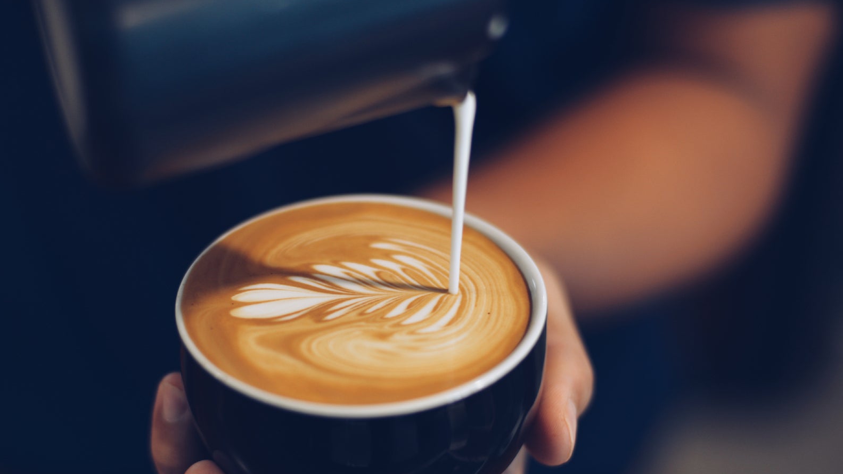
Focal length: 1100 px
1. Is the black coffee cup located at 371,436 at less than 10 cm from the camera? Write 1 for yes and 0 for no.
0
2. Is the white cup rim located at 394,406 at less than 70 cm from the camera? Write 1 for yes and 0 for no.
1
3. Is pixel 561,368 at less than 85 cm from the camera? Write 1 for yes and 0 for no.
1
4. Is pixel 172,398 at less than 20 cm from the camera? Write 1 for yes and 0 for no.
0
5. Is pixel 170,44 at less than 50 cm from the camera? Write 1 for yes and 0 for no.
1
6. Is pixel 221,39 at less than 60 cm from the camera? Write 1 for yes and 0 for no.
1
